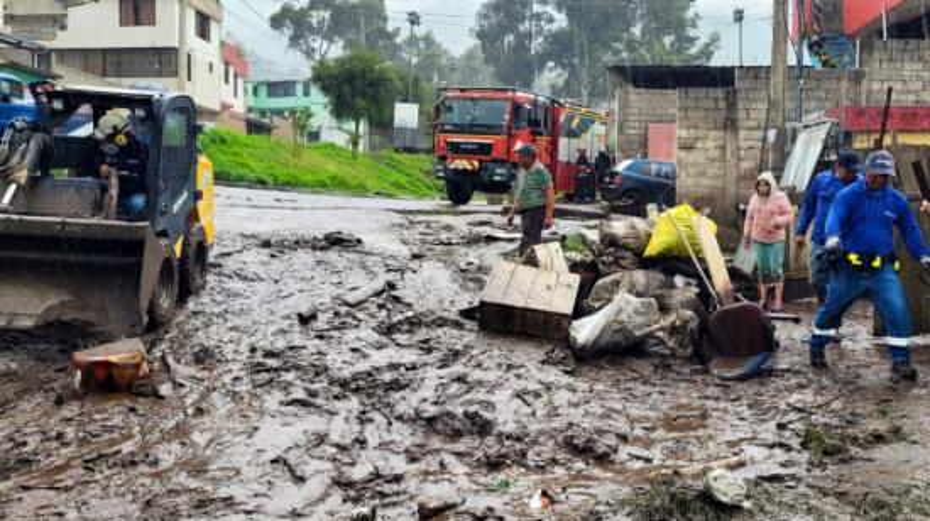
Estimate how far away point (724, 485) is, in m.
4.895
